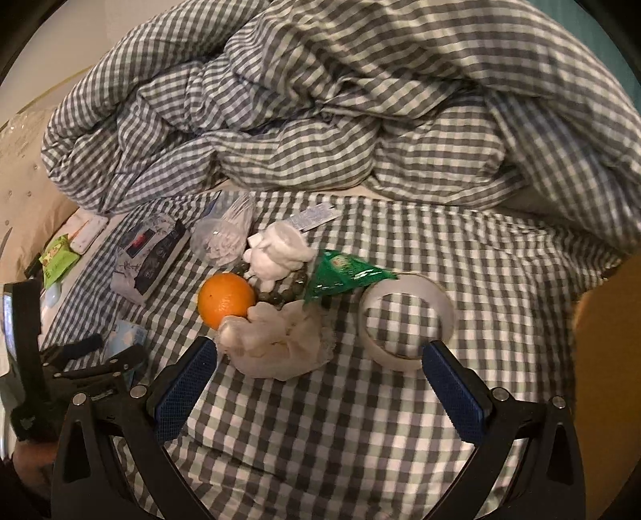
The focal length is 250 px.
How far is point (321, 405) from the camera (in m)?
0.171
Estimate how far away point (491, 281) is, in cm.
22.1
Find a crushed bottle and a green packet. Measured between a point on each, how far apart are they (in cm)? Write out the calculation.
Crushed bottle: at (224, 232), depth ≈ 25.6 cm
Green packet: at (345, 274), depth ≈ 20.7 cm
Offset across the image ≈ 13.3 cm
Depth offset = 25.6 - 20.7 = 4.9 cm
Distance = √(offset across the image² + depth offset²) = √(13.3² + 4.9²) = 14.2 cm
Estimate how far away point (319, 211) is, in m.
0.309
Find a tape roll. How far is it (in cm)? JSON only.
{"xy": [407, 320], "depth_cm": 21.3}
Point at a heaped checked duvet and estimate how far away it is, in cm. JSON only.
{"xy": [361, 120], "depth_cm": 26.9}
